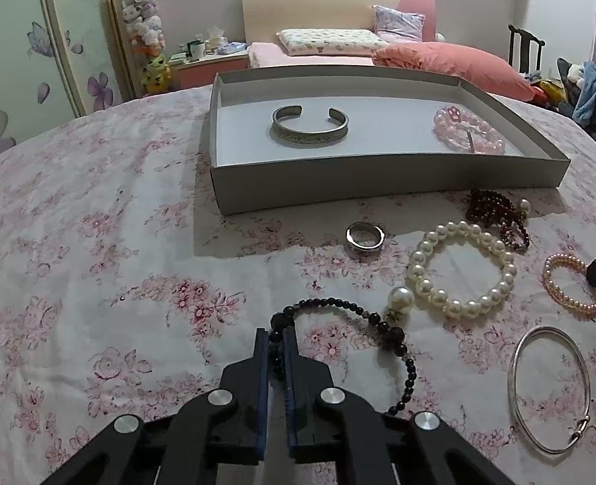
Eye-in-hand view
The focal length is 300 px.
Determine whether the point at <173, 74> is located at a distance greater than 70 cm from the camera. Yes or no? yes
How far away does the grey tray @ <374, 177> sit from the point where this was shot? 17.7 cm
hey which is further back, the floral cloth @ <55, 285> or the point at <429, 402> the floral cloth @ <55, 285>
